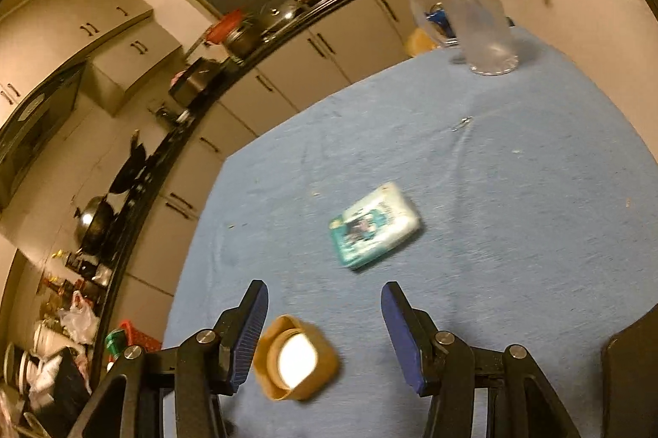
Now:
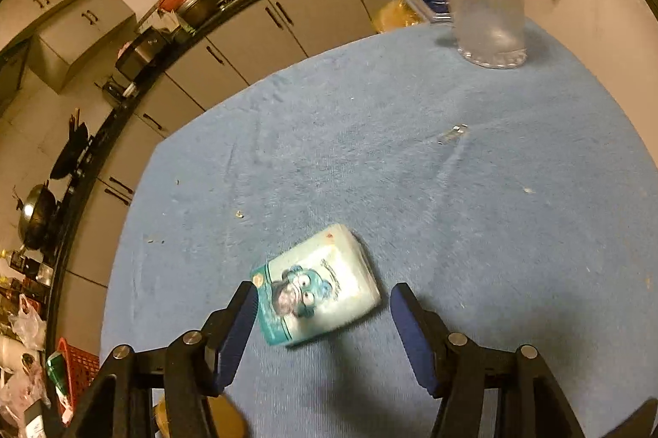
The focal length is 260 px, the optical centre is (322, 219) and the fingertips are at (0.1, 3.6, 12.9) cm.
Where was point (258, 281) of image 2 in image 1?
[335, 224]
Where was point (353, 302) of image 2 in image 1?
[402, 224]
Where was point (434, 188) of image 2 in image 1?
[451, 158]
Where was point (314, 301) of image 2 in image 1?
[375, 229]
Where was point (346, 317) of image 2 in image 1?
[397, 235]
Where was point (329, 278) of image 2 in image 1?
[385, 212]
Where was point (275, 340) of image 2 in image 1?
[347, 260]
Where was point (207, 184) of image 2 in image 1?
[285, 178]
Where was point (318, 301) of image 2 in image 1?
[378, 228]
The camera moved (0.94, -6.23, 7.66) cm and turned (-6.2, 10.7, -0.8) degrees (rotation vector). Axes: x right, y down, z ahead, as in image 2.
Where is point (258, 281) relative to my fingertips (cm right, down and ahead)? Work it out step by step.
Same point in image 1: (335, 224)
Lens distortion: small
With the camera's turn undone = (335, 224) rotated by (6.2, -10.7, 0.8) degrees = (286, 195)
Shift in y = 195 - 281 = -86 px
Pixels from centre = 195 - 219 = -24 px
Depth = (focal length * move down - pixels from centre * move ahead) / shift = (260 * (-6.23) - (-24) * 7.66) / (-86) = (-1619.8 - (-183.84)) / (-86) = -1435.96 / (-86) = 16.7 cm
Right of the camera ~ -4.3 cm
Down from the camera ~ 4.2 cm
From the fingertips = (right, down, depth) - fingertips = (-4.3, 4.2, 16.7) - (0.1, 3.6, 12.9) = (-4.4, 0.6, 3.8) cm
Is that point where the fingertips would close? no
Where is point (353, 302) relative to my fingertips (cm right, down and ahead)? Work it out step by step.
Same point in image 1: (402, 224)
Lens distortion: small
With the camera's turn undone = (402, 224) rotated by (6.2, -10.7, 0.8) degrees = (351, 197)
Shift in y = 197 - 302 = -105 px
Pixels from centre = 197 - 219 = -22 px
Depth = (focal length * move down - pixels from centre * move ahead) / shift = (260 * (-6.23) - (-22) * 7.66) / (-105) = (-1619.8 - (-168.52)) / (-105) = -1451.28 / (-105) = 13.8 cm
Right of the camera ~ 1.7 cm
Down from the camera ~ 4.6 cm
From the fingertips = (right, down, depth) - fingertips = (1.7, 4.6, 13.8) - (0.1, 3.6, 12.9) = (1.6, 1.0, 0.9) cm
Is that point where the fingertips would close? maybe
